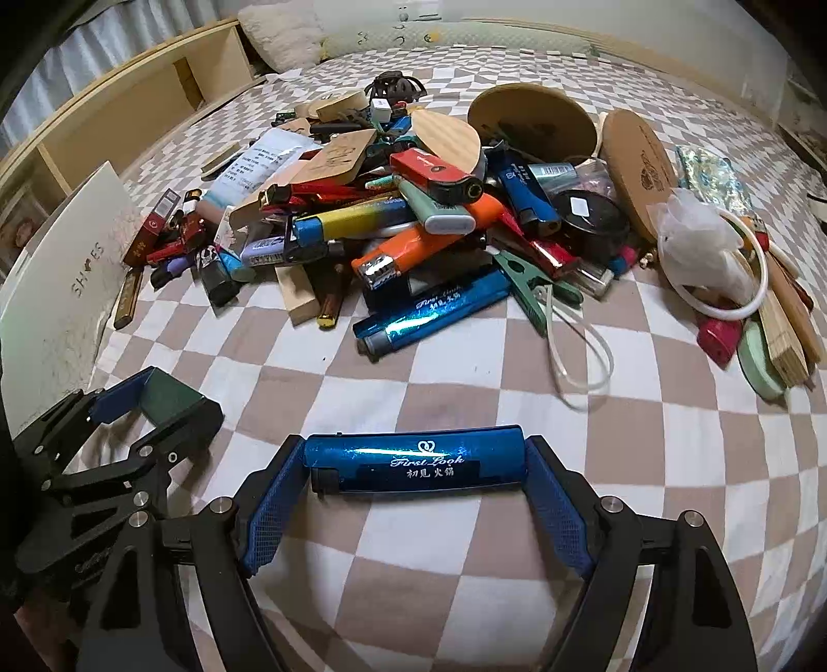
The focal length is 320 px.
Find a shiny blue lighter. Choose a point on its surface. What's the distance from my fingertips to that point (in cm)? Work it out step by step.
Where the fingertips would meet: at (418, 444), depth ≈ 12.9 cm
Shiny blue lighter: at (460, 458), depth ≈ 10.3 cm
Ahead = object depth - fingertip depth = 10.3 - 12.9 = -2.6 cm
Right of the fingertips ≈ 1.4 cm
Down from the fingertips ≈ -0.2 cm
Total distance = √(ahead² + right² + down²) = √((-2.6)² + 1.4² + (-0.2)²) = 3.0 cm
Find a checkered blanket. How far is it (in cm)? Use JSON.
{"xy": [438, 582], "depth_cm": 9.4}
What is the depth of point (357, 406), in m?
0.14
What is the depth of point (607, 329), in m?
0.14
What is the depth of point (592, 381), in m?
0.12
